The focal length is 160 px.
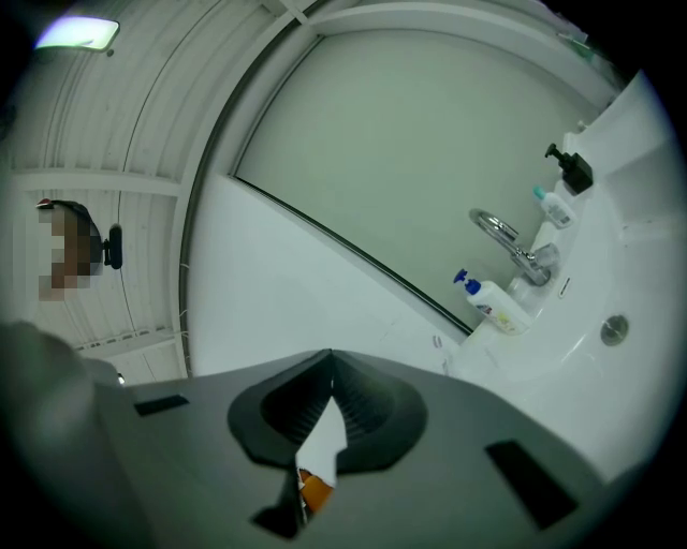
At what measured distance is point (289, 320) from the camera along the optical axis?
644 millimetres

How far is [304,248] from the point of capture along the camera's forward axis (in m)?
0.572

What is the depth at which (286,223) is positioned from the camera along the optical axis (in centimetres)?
60.4

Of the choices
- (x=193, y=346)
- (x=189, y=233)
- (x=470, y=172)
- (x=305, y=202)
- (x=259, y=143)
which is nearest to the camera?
(x=470, y=172)

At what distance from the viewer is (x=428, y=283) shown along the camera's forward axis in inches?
21.57

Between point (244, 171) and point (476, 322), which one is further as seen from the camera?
point (244, 171)

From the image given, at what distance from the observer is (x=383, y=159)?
22.22 inches

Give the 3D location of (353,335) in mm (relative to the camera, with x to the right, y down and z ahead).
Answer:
(59, 204, 512)

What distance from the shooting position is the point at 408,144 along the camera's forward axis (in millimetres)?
511

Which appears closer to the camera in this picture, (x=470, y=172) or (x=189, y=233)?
(x=470, y=172)

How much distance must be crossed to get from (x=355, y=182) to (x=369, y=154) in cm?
13.6

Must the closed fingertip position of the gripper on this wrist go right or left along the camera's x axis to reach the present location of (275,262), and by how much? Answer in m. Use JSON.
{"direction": "left", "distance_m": 0.243}

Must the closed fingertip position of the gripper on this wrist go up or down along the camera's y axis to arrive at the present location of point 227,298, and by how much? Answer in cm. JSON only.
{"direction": "down", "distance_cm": 10.6}

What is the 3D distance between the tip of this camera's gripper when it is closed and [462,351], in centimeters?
44.8

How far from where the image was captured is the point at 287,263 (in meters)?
0.617

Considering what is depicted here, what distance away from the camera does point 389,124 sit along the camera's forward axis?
0.528m

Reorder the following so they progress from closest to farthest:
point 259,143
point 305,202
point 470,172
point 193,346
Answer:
point 470,172 < point 305,202 < point 259,143 < point 193,346

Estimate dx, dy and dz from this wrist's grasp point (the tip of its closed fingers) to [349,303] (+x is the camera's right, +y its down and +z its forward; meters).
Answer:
(0.050, 0.045, 0.403)

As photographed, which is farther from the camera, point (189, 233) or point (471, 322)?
point (189, 233)

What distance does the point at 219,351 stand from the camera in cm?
110.4

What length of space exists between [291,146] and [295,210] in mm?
400

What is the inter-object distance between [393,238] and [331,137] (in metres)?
0.579

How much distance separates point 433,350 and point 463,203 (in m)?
0.498

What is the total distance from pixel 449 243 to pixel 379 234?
0.259 m

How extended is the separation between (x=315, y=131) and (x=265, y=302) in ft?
2.964

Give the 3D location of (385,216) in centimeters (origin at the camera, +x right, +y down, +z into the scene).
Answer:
(19.3, -22.0, 59.3)

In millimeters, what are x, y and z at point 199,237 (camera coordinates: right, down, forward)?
(-1105, -289, 1076)
